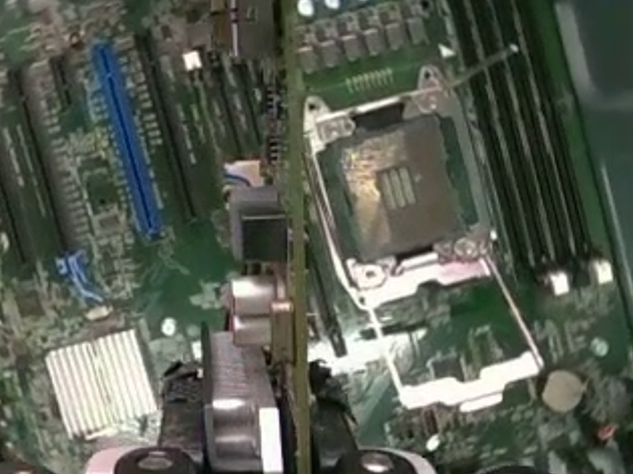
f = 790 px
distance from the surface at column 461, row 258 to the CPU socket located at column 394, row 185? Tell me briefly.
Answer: 0.045 m or so.
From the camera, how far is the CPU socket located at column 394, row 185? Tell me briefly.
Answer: Close to 0.377 m.
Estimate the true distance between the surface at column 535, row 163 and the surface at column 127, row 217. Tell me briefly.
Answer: About 0.192 m, straight-line.
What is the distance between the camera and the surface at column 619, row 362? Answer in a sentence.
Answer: The surface at column 619, row 362 sits about 0.404 m away.
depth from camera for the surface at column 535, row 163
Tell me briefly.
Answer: 0.383 m from the camera.
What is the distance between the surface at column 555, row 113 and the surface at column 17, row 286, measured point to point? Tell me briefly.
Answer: Roughly 0.264 m in a straight line.
